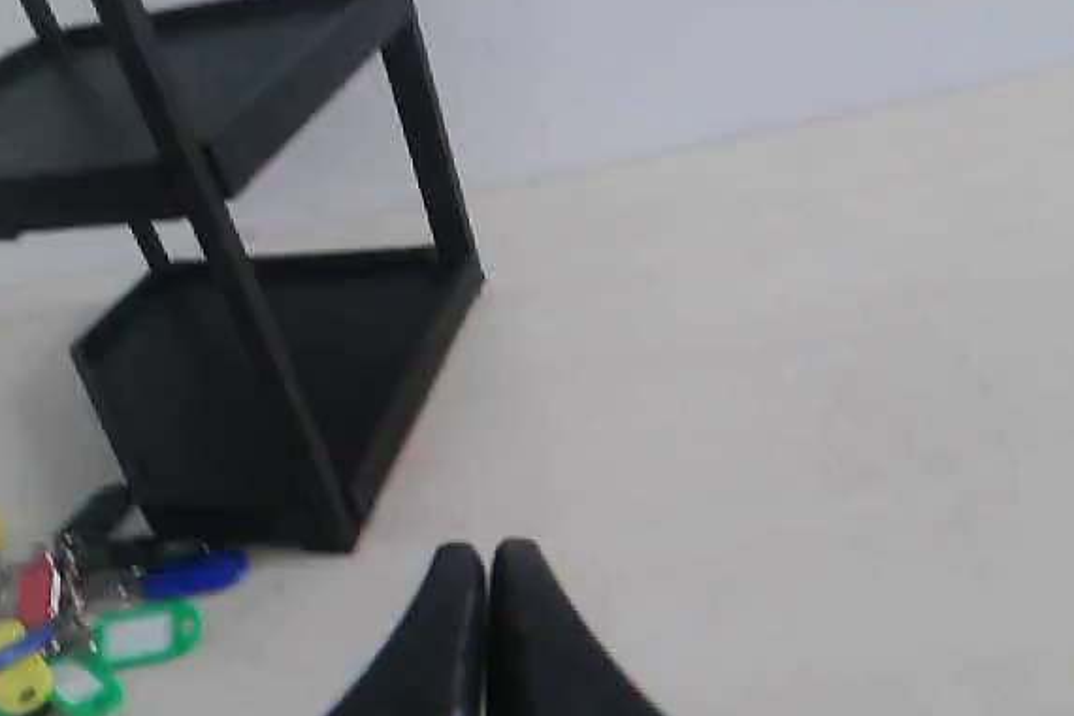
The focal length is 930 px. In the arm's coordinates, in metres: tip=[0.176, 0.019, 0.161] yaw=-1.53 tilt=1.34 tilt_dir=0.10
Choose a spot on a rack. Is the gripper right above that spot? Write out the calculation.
Rack: pixel (272, 381)
Where the gripper would land: below the image
Offset right in the image ~ -0.110 m
Offset up in the image ~ 0.219 m
Image right, in the arm's axes = (cos(yaw), sin(yaw)) = (cos(-1.53), sin(-1.53)) = (0.041, -0.999)
Image up, in the arm's axes = (-sin(yaw), cos(yaw)) = (0.999, 0.041)
Move = offset right * image right + offset up * image up = -0.110 * (0.041, -0.999) + 0.219 * (0.999, 0.041) = (0.214, 0.119) m
Target = tip + move = (0.176, 0.019) + (0.214, 0.119) = (0.390, 0.138) m
Length of the move = sqrt(0.214**2 + 0.119**2) = 0.245 m
Lined up (within 0.02 m)? 0.245 >= 0.02, so no
